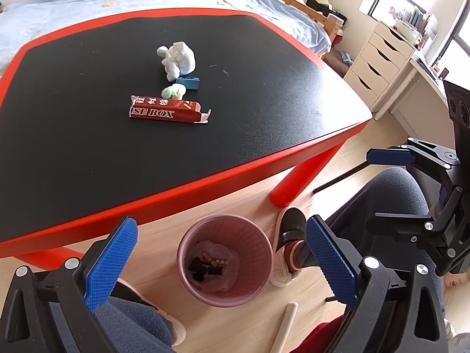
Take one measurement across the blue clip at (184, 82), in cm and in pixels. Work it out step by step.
True span ~ 3.3 cm
Edges: (174, 82), (199, 84)
Span in the image = sqrt((199 - 174)**2 + (84 - 82)**2) = 25 px
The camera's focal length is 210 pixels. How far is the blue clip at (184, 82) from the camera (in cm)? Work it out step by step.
Distance from the camera = focal length * true span / span in the image = 210 * 3.3 / 25 = 27.7 cm
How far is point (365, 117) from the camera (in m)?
0.341
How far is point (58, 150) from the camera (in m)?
0.178
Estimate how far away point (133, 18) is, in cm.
38.1
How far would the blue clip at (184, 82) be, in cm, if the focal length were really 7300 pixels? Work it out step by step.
Distance from the camera = focal length * true span / span in the image = 7300 * 3.3 / 25 = 963.6 cm
